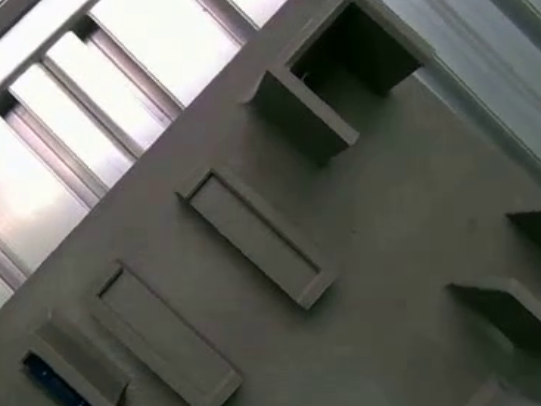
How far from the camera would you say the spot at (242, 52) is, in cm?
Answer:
20.9
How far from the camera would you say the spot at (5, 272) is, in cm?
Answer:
19.6
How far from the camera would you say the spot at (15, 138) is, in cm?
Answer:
19.9
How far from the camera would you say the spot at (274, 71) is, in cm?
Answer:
16.8
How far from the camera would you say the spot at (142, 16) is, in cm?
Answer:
20.9
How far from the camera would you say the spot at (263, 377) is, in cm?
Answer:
20.1
